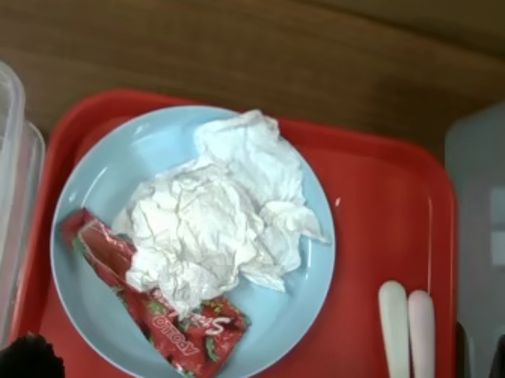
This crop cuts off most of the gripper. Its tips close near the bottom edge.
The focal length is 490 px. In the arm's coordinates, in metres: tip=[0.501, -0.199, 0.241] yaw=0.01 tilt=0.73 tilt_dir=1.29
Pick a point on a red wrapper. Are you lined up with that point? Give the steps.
Red wrapper: pixel (189, 330)
Spot straight below the gripper: (183, 323)
Error right in the picture ≈ 0.003 m
Error up in the picture ≈ -0.004 m
Picture right, in the arm's axes = (cos(yaw), sin(yaw)) = (cos(0.01), sin(0.01)) = (1.000, 0.010)
Picture up, in the arm's axes = (-sin(yaw), cos(yaw)) = (-0.010, 1.000)
Move = error right · picture right + error up · picture up = 0.003 · (1.000, 0.010) + (-0.004) · (-0.010, 1.000) = (0.003, -0.004) m
Goal = tip + move = (0.501, -0.199) + (0.003, -0.004) = (0.504, -0.203) m
Distance to move = √(0.003² + (-0.004)²) = 0.005 m
Lined up (within 0.02 m)? 0.005 < 0.02, so yes
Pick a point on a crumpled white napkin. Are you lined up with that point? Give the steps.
Crumpled white napkin: pixel (201, 217)
Spot straight below the gripper: (183, 323)
Error right in the picture ≈ 0.009 m
Error up in the picture ≈ 0.071 m
Picture right, in the arm's axes = (cos(yaw), sin(yaw)) = (cos(0.01), sin(0.01)) = (1.000, 0.010)
Picture up, in the arm's axes = (-sin(yaw), cos(yaw)) = (-0.010, 1.000)
Move = error right · picture right + error up · picture up = 0.009 · (1.000, 0.010) + 0.071 · (-0.010, 1.000) = (0.008, 0.071) m
Goal = tip + move = (0.501, -0.199) + (0.008, 0.071) = (0.509, -0.128) m
Distance to move = √(0.008² + 0.071²) = 0.071 m
Lined up (within 0.02 m)? 0.071 ≥ 0.02, so no
